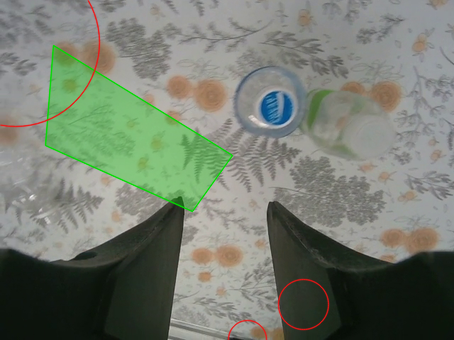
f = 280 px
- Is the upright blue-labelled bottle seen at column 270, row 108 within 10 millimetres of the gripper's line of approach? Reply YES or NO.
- NO
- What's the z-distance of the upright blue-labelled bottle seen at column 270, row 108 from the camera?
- 199 millimetres
